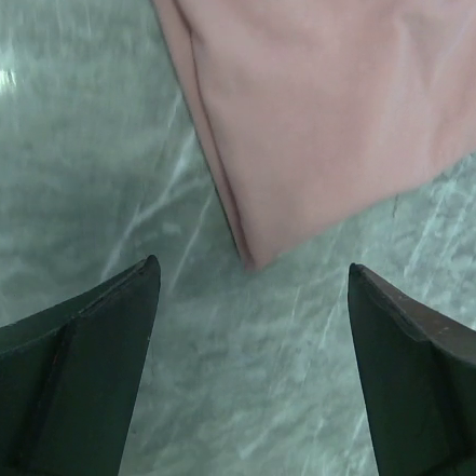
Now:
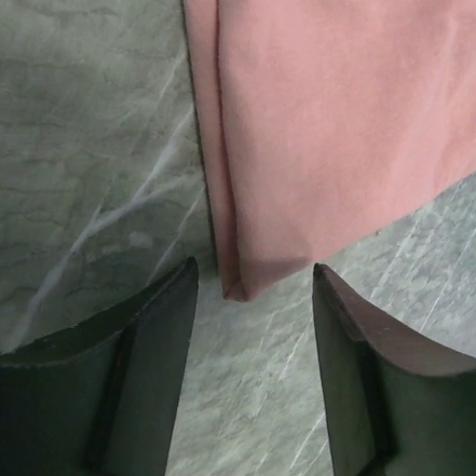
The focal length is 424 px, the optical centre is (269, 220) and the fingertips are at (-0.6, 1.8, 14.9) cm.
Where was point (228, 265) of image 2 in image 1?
[241, 244]
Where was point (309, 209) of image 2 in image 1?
[296, 194]
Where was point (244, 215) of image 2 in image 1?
[241, 201]
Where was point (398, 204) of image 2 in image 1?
[387, 180]
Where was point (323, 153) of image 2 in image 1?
[301, 150]
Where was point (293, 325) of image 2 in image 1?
[322, 299]
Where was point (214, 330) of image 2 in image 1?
[245, 300]
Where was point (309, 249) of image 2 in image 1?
[303, 224]
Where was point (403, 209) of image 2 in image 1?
[394, 185]
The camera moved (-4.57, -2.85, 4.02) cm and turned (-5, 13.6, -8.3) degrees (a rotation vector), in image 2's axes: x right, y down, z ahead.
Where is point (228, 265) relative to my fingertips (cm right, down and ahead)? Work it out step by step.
In image 1: (241, 244)
Lens distortion: small
Without the rotation = (241, 244) rotated by (5, -13.6, 8.3) degrees = (136, 195)
Parallax in x = 136 - 228 = -92 px
Pixels from centre = 136 - 269 = -133 px
Depth = (focal length · move right - pixels from centre · move ahead) / parallax = (424 · (-4.57) - (-133) · 4.02) / (-92) = (-1937.68 - (-534.66)) / (-92) = -1403.02 / (-92) = 15.3 cm
Right of the camera = (x - centre x) · depth / focal length = (228 - 269) · 15.3 / 424 = -1.5 cm
Down from the camera = (y - centre y) · depth / focal length = (265 - 220) · 15.3 / 424 = 1.6 cm
Offset = (right, down, depth) - fingertips = (-1.5, 1.6, 15.3) - (-0.6, 1.8, 14.9) = (-0.9, -0.2, 0.4) cm
Between the fingers? yes
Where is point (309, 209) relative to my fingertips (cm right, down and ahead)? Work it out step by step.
In image 1: (296, 194)
Lens distortion: small
Without the rotation = (296, 194) rotated by (5, -13.6, 8.3) degrees = (201, 153)
Parallax in x = 201 - 309 = -108 px
Pixels from centre = 201 - 269 = -68 px
Depth = (focal length · move right - pixels from centre · move ahead) / parallax = (424 · (-4.57) - (-68) · 4.02) / (-108) = (-1937.68 - (-273.36)) / (-108) = -1664.32 / (-108) = 15.4 cm
Right of the camera = (x - centre x) · depth / focal length = (309 - 269) · 15.4 / 424 = 1.5 cm
Down from the camera = (y - centre y) · depth / focal length = (209 - 220) · 15.4 / 424 = -0.4 cm
Offset = (right, down, depth) - fingertips = (1.5, -0.4, 15.4) - (-0.6, 1.8, 14.9) = (2.1, -2.2, 0.5) cm
Between the fingers? no
